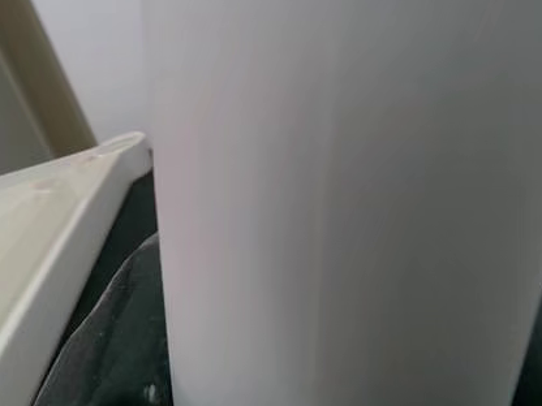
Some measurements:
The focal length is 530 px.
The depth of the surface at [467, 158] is two inches.
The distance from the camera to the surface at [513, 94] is two inches.
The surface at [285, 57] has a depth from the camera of two inches.
